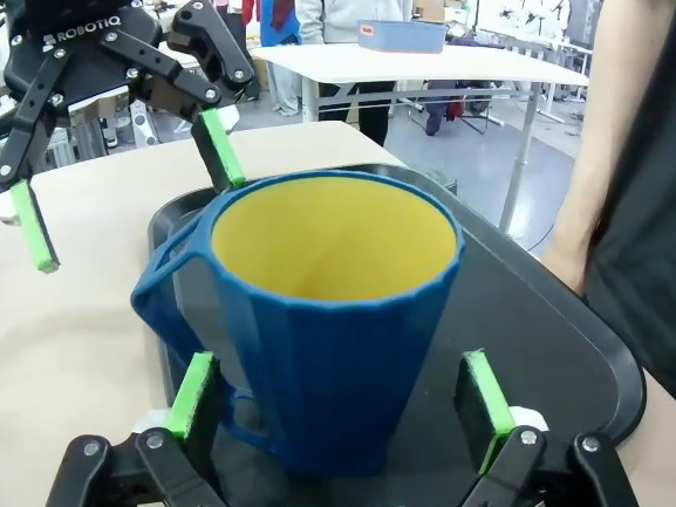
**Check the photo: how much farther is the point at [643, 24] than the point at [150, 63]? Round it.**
about 9 centimeters

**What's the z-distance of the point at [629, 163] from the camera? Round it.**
about 30 centimeters

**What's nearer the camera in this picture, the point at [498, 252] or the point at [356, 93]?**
the point at [498, 252]

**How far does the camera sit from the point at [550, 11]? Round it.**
about 391 centimeters

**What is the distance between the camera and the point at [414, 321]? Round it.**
about 11 centimeters

